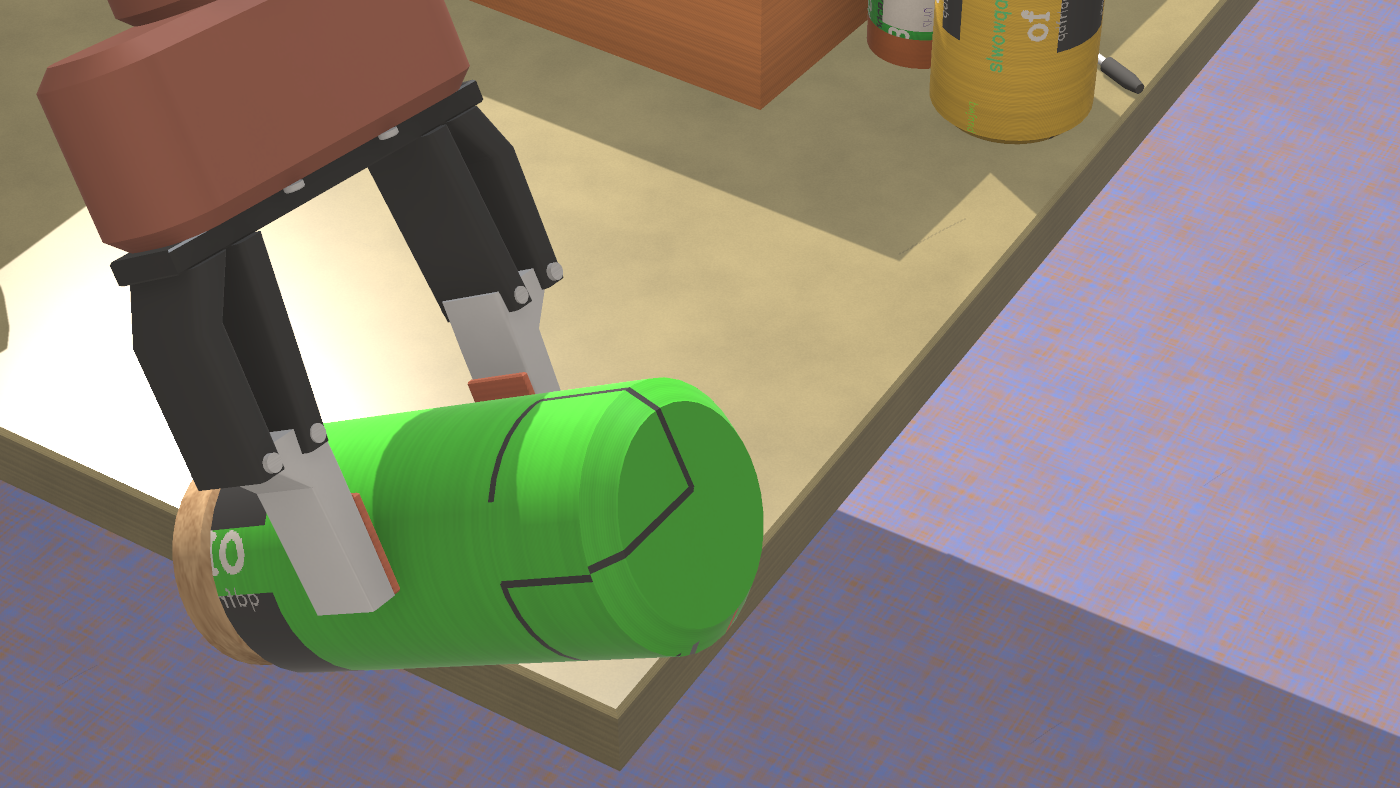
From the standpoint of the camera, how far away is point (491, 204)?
62.5 centimetres

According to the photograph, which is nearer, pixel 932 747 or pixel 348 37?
pixel 348 37

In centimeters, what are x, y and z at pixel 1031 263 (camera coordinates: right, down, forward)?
(13.8, -5.4, 103.6)

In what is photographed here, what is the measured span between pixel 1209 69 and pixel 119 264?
1.999 metres

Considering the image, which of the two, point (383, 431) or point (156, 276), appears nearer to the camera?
point (156, 276)

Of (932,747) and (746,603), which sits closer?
(746,603)

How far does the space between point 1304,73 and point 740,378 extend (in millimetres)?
1606

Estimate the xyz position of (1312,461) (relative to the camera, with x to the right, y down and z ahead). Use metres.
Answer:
(0.491, 0.054, 1.990)

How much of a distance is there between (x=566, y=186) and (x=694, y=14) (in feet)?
0.328

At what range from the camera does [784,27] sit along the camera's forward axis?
3.534 feet

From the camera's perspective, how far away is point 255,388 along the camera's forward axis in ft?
1.846

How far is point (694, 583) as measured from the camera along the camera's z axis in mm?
561

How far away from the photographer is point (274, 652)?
0.624 metres

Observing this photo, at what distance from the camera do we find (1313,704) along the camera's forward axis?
1792 mm

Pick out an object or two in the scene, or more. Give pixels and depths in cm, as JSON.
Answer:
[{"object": "plug", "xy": [1120, 74], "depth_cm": 109.4}]

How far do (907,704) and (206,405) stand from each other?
1.293 metres

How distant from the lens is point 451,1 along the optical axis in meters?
1.157

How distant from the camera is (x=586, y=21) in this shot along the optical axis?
1120mm
